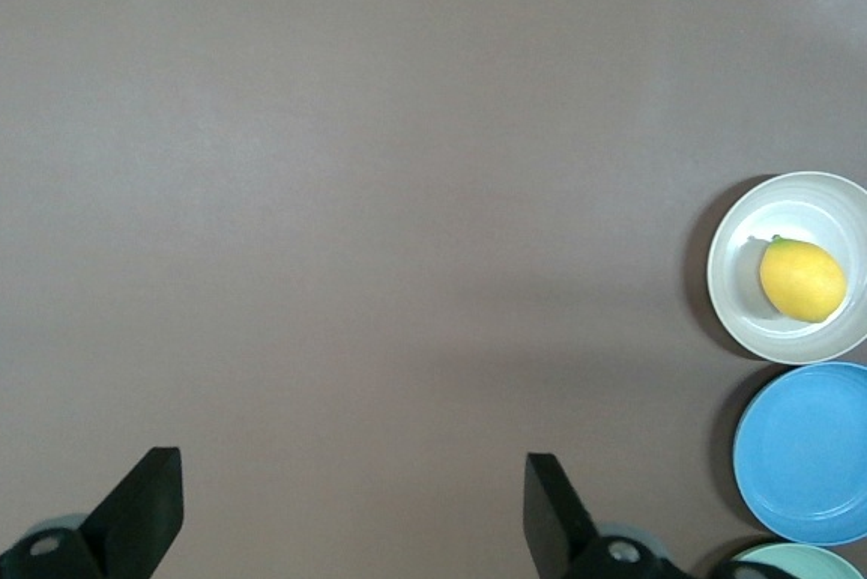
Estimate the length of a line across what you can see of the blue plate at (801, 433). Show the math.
Real size ≈ 18.8 cm
Edges: (800, 367), (800, 542)
Apparent size = 542 − 367 = 175 px
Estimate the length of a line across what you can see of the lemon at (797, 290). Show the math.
Real size ≈ 7.4 cm
Edges: (788, 316), (816, 245)
Apparent size = √((816 − 788)² + (316 − 245)²) = 76 px
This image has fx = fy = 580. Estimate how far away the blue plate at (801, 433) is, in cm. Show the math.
Distance from the camera = focal length × real size ÷ apparent size = 580 × 18.8 ÷ 175 = 62.3 cm
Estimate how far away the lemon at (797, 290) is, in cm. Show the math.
Distance from the camera = focal length × real size ÷ apparent size = 580 × 7.4 ÷ 76 = 56.5 cm
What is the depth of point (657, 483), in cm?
62.7
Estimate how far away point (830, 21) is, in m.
0.60
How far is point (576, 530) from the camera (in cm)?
11.6
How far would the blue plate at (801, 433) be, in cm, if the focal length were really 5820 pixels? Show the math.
Distance from the camera = focal length × real size ÷ apparent size = 5820 × 18.8 ÷ 175 = 625.2 cm
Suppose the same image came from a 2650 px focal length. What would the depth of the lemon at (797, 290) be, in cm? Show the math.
Distance from the camera = focal length × real size ÷ apparent size = 2650 × 7.4 ÷ 76 = 258.0 cm
